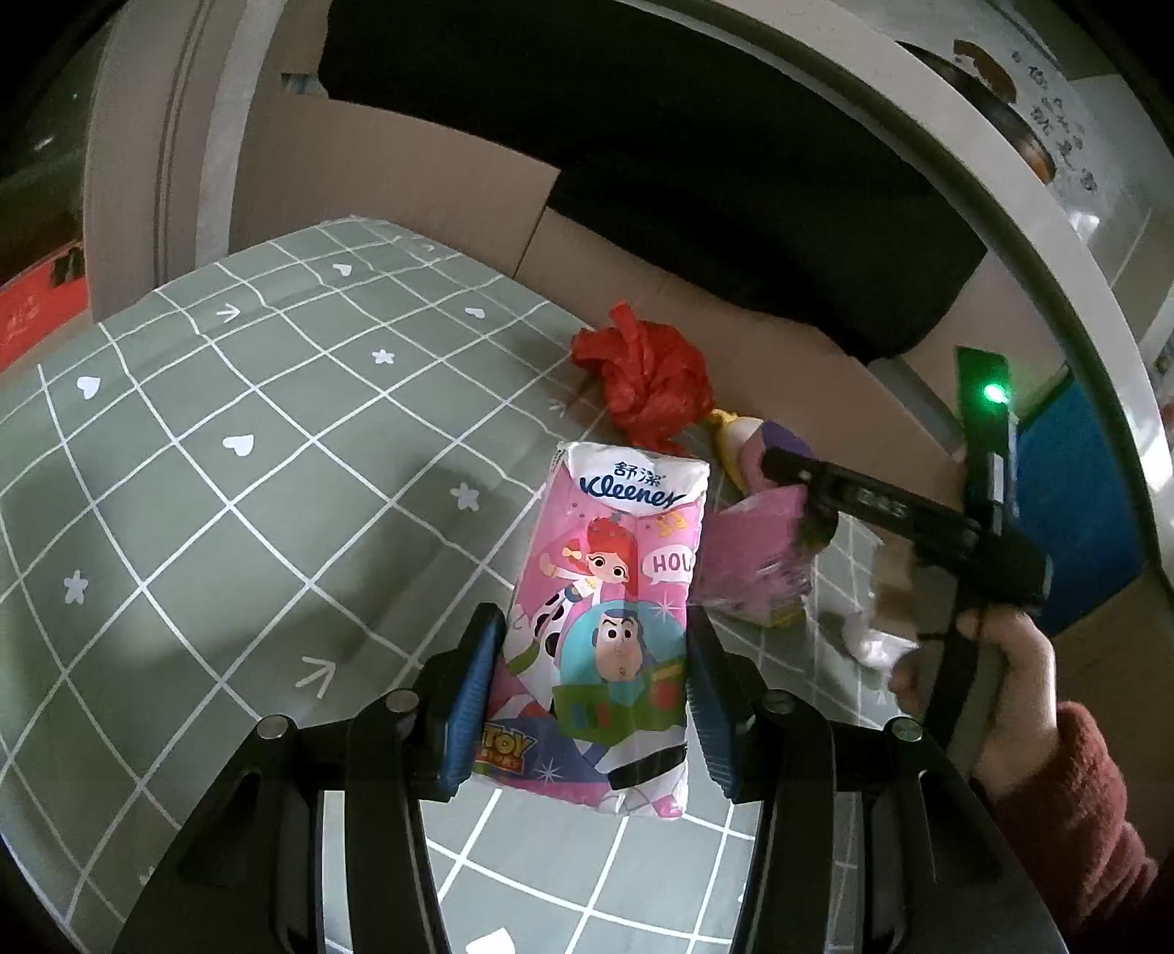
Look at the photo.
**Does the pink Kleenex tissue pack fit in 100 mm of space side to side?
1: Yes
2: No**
1

